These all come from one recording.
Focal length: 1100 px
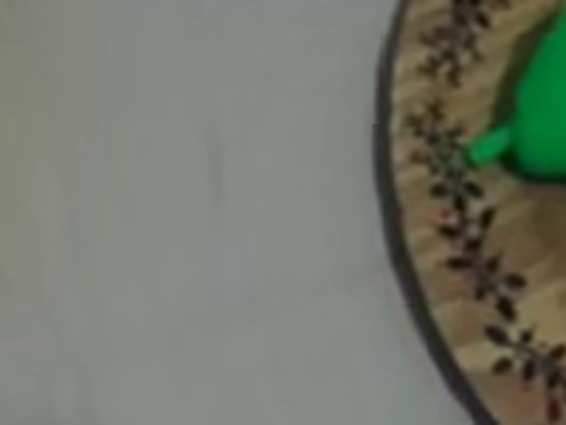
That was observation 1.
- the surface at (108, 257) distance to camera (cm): 38.0
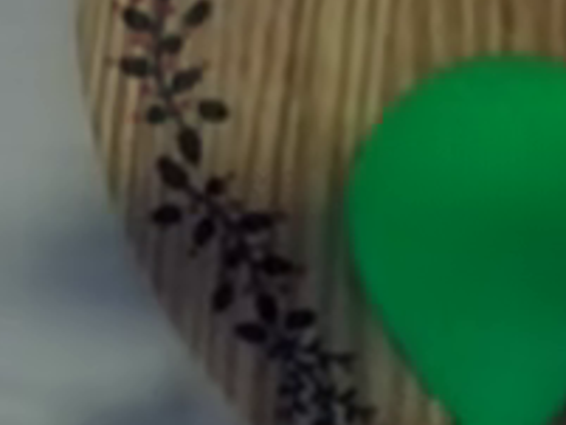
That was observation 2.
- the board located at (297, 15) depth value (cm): 25.9
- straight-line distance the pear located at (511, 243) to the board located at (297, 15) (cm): 8.5
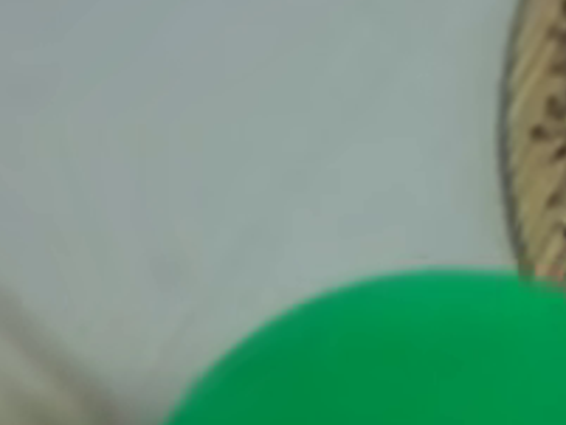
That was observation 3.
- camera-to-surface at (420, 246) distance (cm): 39.7
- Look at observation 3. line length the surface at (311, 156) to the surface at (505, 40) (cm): 8.4
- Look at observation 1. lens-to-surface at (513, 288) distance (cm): 37.1
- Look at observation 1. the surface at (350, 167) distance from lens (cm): 39.1
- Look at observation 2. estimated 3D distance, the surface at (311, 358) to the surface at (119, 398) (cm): 5.8
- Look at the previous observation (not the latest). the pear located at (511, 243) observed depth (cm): 20.6
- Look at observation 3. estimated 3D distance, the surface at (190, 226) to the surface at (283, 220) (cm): 3.7
